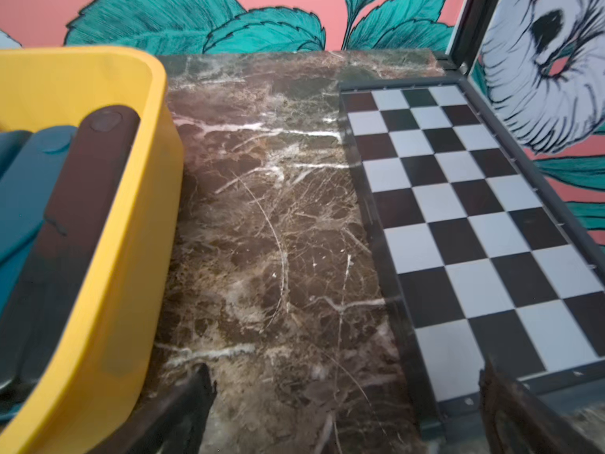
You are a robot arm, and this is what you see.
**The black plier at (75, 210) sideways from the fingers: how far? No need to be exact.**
Left 13cm.

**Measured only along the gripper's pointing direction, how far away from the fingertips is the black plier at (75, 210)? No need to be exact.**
5cm.

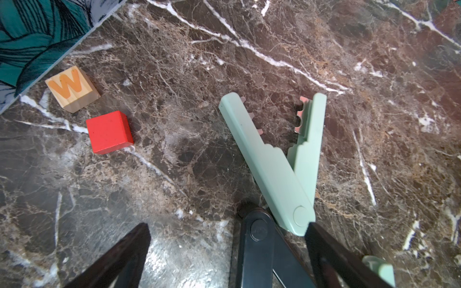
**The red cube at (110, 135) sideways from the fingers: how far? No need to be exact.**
Left 11cm.

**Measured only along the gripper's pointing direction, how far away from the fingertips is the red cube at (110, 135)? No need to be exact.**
7cm.

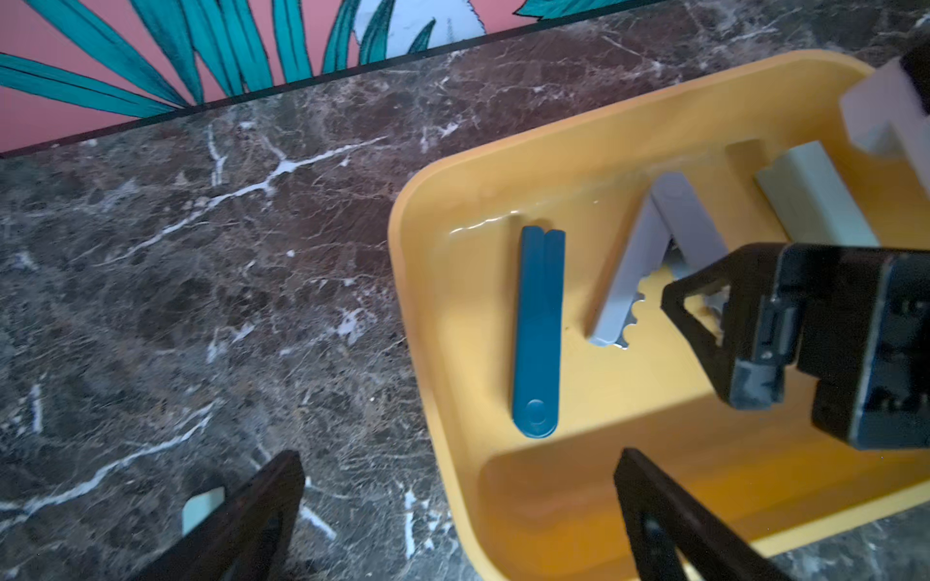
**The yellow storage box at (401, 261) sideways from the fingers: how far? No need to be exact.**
Left 3cm.

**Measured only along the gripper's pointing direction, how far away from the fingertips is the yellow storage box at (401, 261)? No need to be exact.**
13cm.

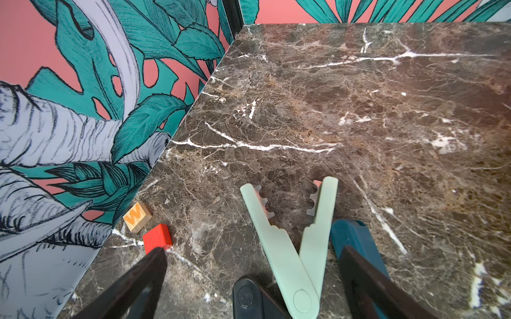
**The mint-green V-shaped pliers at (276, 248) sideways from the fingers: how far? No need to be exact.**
Right 3cm.

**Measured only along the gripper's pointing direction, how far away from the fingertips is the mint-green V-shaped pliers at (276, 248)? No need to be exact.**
7cm.

